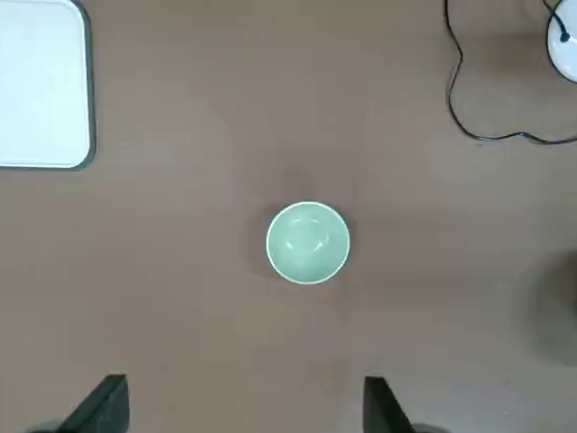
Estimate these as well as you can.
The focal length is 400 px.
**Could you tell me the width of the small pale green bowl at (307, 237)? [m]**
0.122 m

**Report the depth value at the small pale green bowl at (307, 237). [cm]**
61.5 cm

